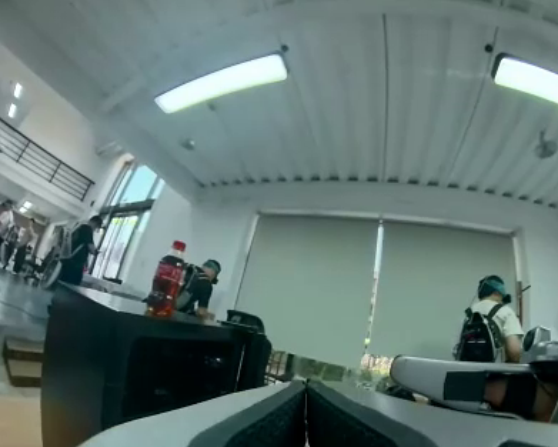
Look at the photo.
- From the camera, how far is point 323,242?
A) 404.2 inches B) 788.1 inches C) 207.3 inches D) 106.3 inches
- D) 106.3 inches
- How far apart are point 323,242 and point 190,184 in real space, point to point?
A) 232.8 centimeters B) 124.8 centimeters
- A) 232.8 centimeters
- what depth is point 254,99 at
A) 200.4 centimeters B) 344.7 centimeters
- A) 200.4 centimeters
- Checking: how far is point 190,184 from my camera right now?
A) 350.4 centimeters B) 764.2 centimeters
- A) 350.4 centimeters
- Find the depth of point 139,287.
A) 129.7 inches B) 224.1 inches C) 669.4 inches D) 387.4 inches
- A) 129.7 inches
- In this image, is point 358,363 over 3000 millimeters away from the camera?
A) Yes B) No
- B) No
